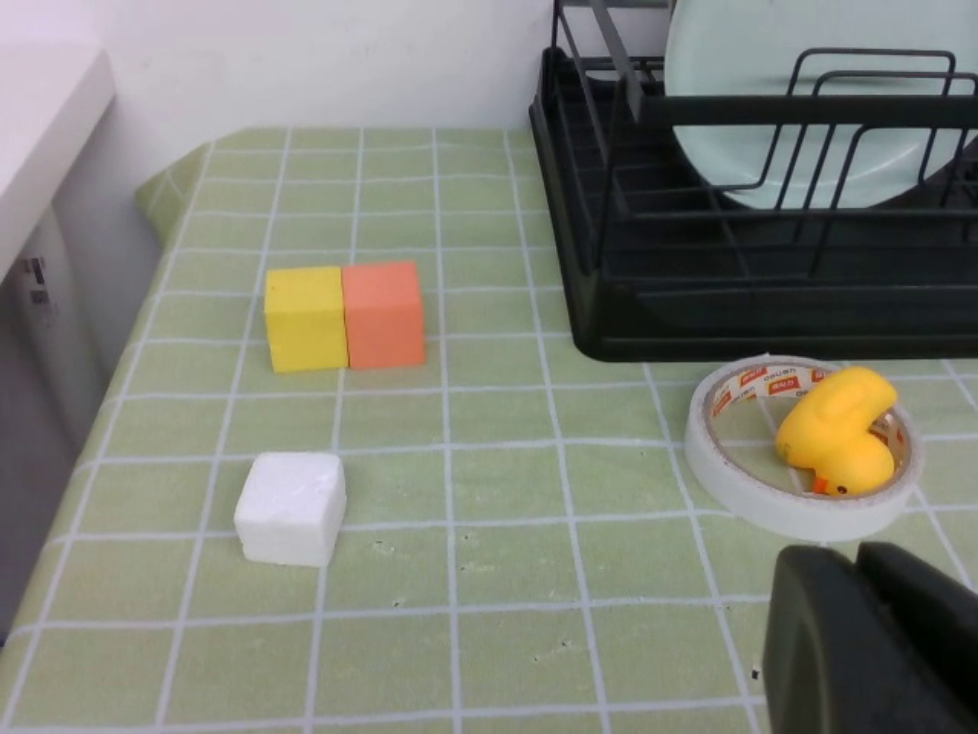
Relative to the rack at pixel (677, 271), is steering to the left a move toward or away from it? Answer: away from
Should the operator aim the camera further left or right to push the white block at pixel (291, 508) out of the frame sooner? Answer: right
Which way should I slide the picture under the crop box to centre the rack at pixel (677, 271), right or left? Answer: left
